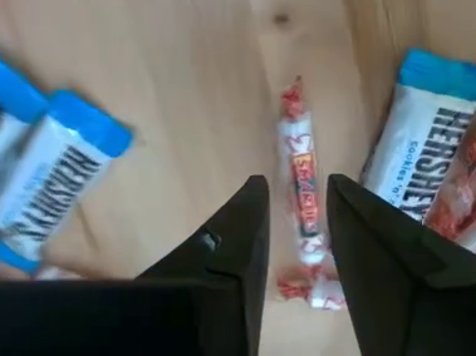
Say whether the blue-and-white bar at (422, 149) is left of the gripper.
no
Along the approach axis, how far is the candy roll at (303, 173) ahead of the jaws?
Approx. 46mm.
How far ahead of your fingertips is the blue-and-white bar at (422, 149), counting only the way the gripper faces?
Around 37mm forward.
